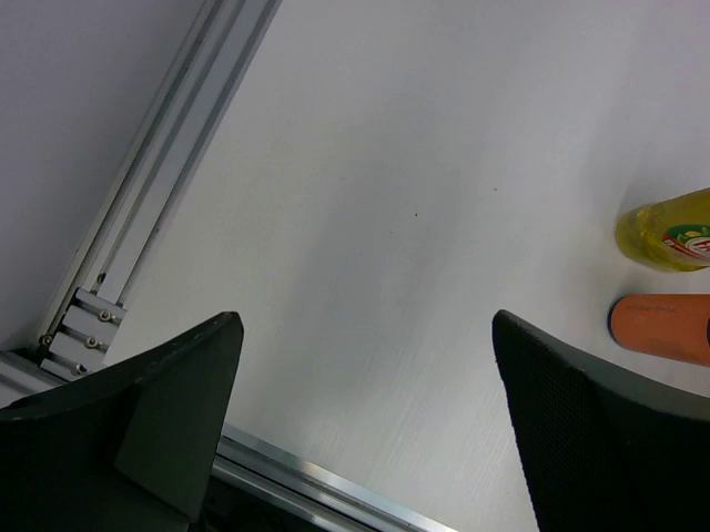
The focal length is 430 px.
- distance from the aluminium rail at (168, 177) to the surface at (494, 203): 33.6 centimeters
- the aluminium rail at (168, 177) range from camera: 45.1 centimeters
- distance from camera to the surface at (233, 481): 40.4 centimeters
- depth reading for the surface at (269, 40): 44.1 centimeters
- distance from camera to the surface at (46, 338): 43.4 centimeters
